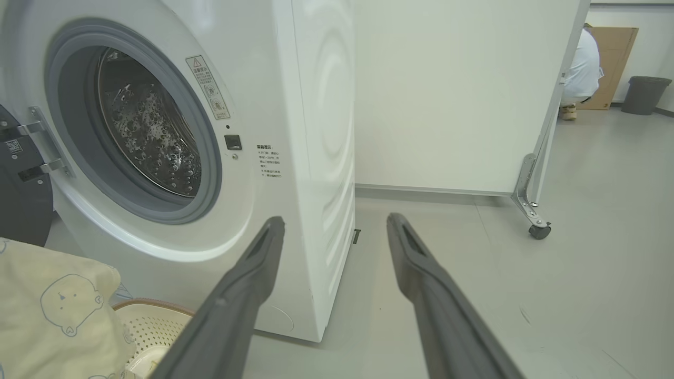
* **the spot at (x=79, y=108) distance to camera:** 445 mm
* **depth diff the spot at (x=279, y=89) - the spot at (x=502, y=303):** -349 mm
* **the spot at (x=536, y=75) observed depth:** 782 mm
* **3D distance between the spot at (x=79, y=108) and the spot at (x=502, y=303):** 992 mm
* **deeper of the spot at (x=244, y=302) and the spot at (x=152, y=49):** The spot at (x=152, y=49)
